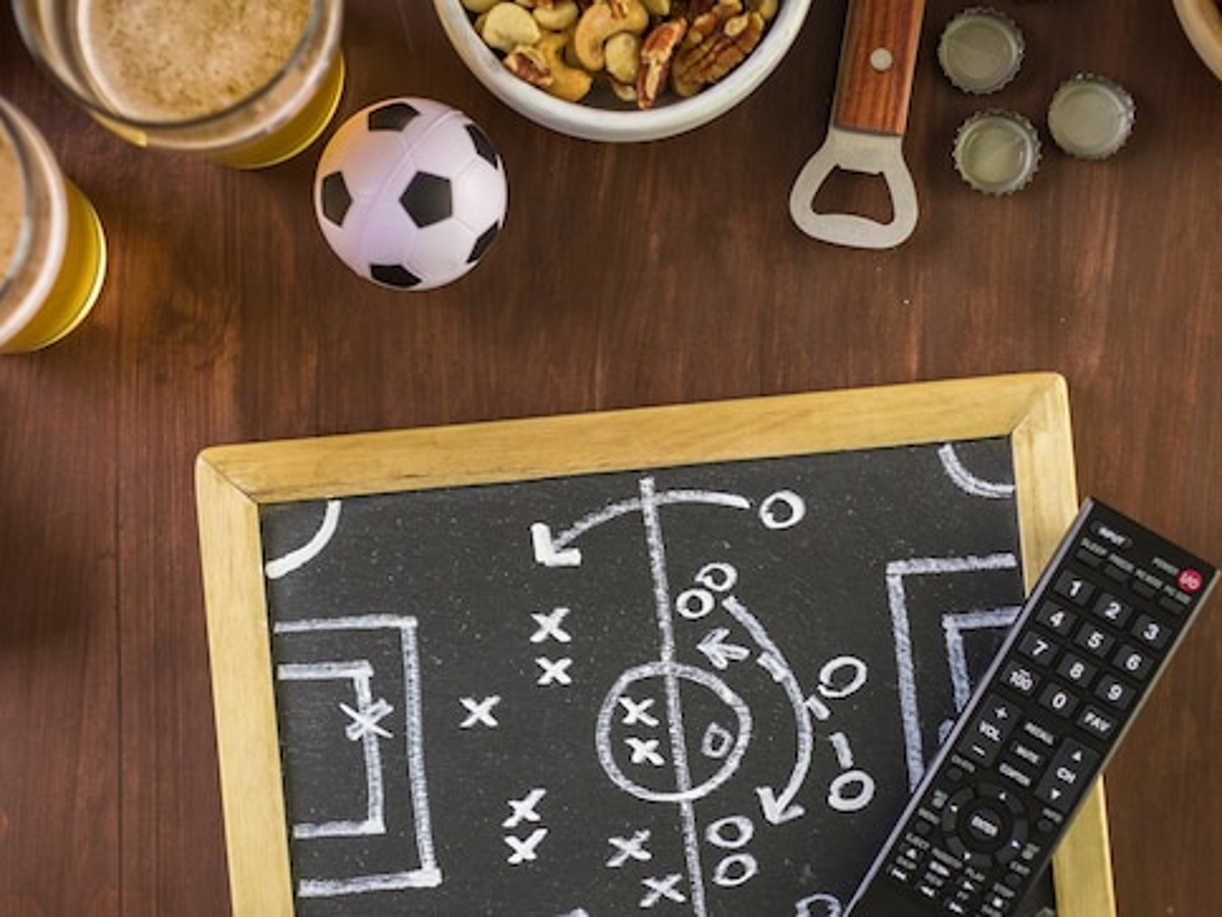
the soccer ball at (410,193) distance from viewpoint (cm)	83.0
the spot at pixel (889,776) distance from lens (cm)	89.3
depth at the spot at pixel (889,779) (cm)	89.3
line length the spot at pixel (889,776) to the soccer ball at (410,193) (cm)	26.9
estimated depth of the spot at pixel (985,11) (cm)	88.8
